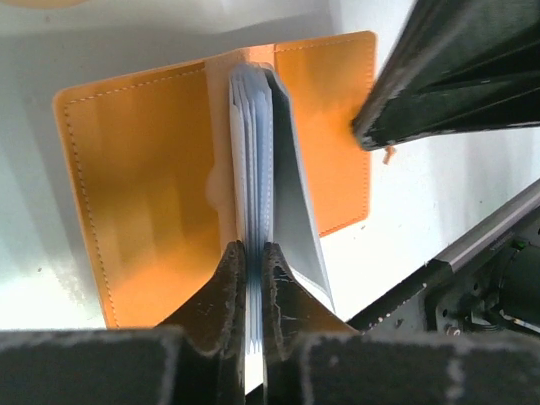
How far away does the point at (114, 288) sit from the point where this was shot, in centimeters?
Roughly 16.7 cm from the viewpoint.
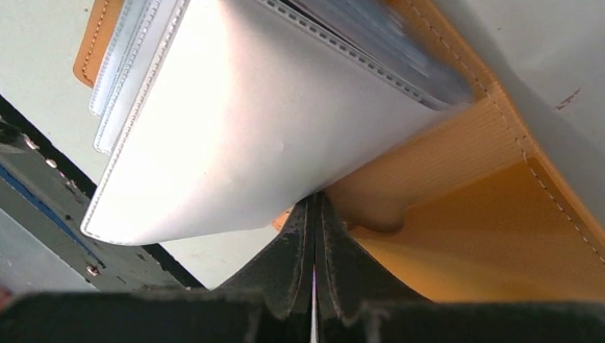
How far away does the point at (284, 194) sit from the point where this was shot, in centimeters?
Roughly 11.7 cm from the viewpoint.
